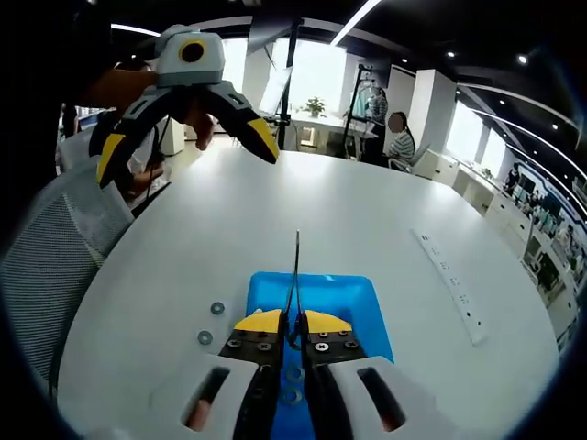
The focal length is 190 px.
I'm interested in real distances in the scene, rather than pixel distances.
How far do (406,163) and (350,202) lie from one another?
1.995m

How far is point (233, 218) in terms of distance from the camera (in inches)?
12.96

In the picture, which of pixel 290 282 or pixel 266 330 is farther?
pixel 290 282

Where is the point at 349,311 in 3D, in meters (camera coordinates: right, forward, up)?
(0.063, 0.201, -0.101)

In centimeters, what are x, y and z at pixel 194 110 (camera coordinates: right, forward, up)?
(-11.9, 17.9, 13.5)

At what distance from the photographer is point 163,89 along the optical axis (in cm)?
13.1

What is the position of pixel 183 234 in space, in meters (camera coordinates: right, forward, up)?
(-0.180, 0.277, -0.017)

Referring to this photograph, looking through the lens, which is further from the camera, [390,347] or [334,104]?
[334,104]

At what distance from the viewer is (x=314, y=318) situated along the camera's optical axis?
0.101 m

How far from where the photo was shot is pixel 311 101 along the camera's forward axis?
269.1cm

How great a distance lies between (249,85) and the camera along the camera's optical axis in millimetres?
3181

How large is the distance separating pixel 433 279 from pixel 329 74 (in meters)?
4.211

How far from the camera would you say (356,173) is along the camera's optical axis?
0.618m

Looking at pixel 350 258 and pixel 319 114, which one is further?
pixel 319 114

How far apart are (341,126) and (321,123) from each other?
235 mm

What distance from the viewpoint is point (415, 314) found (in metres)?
0.206

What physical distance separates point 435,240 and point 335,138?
2.518 m

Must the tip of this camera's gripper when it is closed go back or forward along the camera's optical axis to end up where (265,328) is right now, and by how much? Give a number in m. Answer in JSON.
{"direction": "back", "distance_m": 0.041}

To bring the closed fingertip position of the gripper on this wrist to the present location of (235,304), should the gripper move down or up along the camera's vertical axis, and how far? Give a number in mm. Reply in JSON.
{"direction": "down", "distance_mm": 30}

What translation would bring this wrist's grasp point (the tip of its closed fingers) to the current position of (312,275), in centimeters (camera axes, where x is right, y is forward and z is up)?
(1.3, 5.9, 1.1)

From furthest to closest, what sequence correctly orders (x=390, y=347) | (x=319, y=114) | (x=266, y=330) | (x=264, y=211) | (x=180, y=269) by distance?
(x=319, y=114), (x=264, y=211), (x=180, y=269), (x=390, y=347), (x=266, y=330)

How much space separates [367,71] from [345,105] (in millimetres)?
2304

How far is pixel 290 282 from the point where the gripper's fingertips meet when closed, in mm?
59

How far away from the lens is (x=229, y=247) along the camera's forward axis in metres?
0.272

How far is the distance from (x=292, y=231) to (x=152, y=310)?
242 mm

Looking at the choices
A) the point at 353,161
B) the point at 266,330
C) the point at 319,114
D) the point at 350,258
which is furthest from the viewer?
the point at 319,114

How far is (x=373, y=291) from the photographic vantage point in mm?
173
